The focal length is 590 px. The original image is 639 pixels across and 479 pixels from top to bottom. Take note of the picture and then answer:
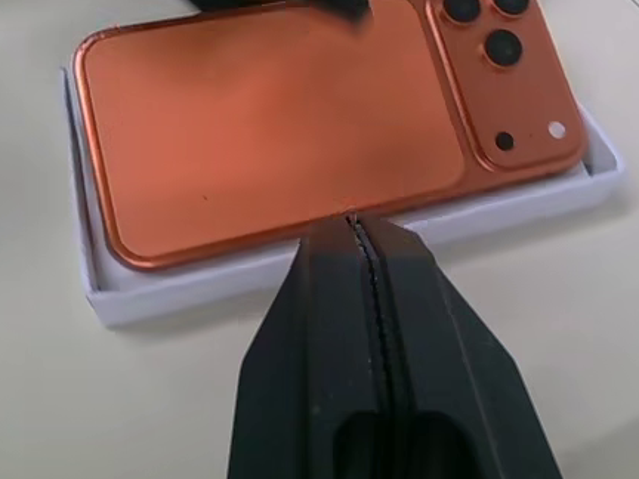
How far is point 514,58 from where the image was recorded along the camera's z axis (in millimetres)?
197

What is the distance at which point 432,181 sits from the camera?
18.3cm

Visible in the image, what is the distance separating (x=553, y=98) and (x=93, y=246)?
158mm

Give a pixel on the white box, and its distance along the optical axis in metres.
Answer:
(130, 297), 0.163 metres

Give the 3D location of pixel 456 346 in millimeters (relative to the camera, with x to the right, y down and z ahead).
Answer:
(15, 12, 67)

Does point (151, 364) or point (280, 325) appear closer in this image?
point (280, 325)

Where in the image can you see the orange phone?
(278, 130)

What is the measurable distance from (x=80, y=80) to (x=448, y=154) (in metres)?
0.11

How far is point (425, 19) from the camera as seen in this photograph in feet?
0.63

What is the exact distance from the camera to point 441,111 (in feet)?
0.62

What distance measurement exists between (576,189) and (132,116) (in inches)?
5.89

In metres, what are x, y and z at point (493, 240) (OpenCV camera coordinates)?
(0.060, 0.000, 0.205)

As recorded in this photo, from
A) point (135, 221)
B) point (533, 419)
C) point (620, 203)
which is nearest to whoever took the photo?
point (533, 419)

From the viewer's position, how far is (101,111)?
159 millimetres

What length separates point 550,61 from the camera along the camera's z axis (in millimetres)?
203

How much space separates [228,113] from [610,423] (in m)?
0.14

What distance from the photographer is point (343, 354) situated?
0.06 metres

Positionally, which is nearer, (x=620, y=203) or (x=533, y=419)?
(x=533, y=419)

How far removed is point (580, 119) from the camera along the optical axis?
0.657 feet
